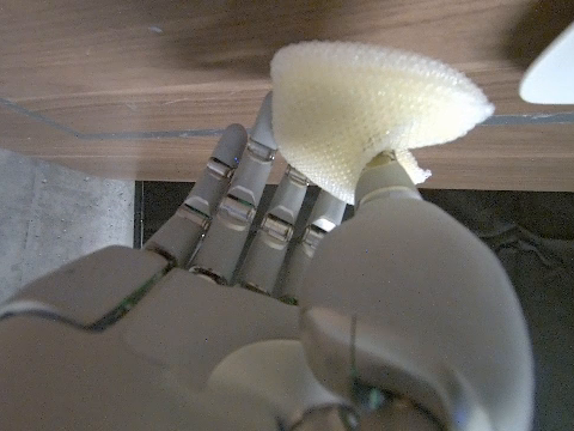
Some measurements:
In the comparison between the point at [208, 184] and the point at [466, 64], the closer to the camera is the point at [208, 184].
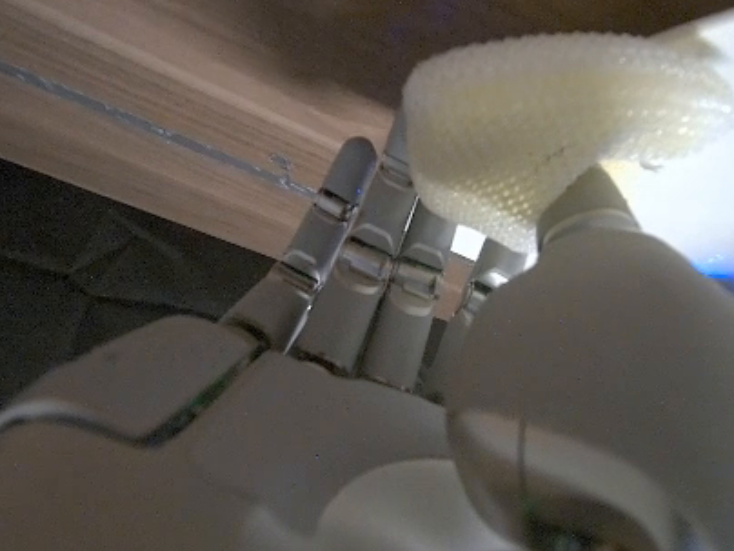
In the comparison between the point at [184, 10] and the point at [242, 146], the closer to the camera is the point at [184, 10].
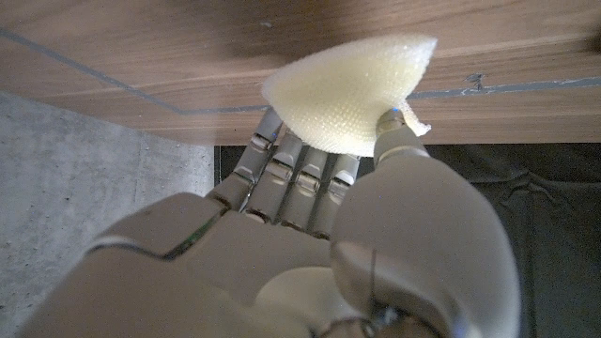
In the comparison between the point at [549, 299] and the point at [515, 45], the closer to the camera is the point at [515, 45].
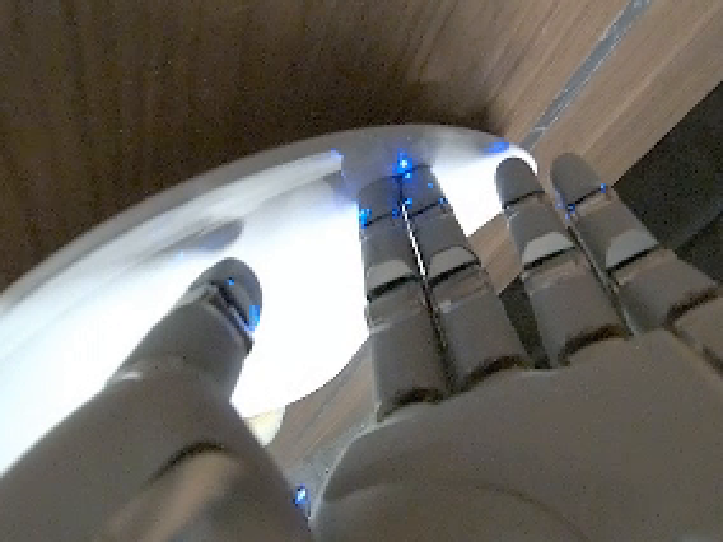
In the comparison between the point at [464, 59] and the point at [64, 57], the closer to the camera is the point at [64, 57].
